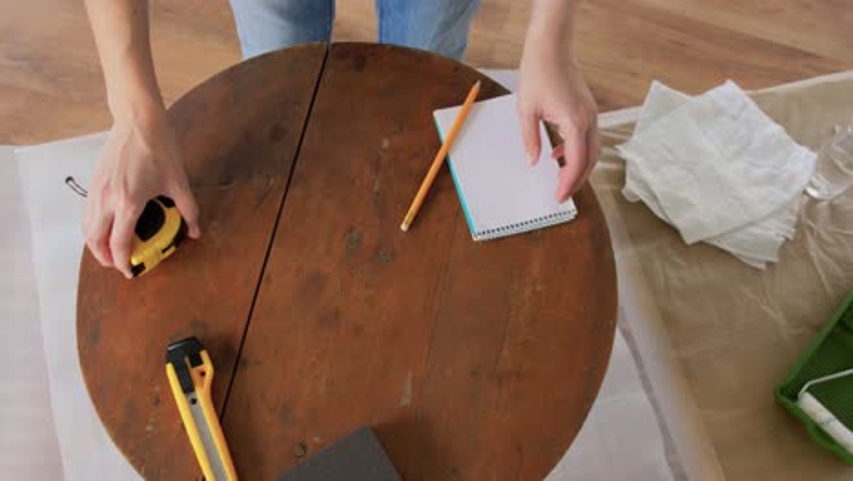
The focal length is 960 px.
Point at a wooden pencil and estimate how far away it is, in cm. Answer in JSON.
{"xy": [440, 159], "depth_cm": 98.1}
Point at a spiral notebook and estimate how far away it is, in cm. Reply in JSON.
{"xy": [502, 172], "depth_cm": 99.4}
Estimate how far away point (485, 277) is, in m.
0.942
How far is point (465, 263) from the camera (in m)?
0.946
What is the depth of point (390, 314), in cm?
92.4
